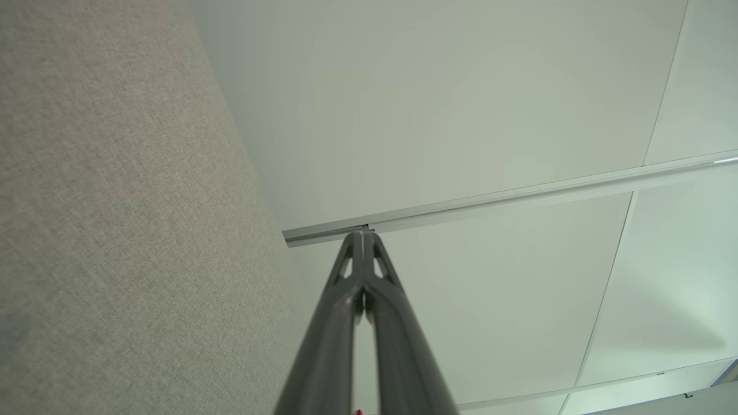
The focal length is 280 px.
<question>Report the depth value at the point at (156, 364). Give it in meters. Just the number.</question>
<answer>0.175</answer>
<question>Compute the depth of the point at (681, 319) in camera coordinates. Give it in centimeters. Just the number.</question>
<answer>103.9</answer>
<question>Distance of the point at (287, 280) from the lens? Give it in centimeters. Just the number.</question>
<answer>43.0</answer>
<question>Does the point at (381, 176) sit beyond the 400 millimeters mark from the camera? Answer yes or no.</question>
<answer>Yes</answer>
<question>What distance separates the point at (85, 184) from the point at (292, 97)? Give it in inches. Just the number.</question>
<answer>21.2</answer>
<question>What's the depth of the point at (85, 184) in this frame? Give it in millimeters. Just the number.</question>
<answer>152</answer>
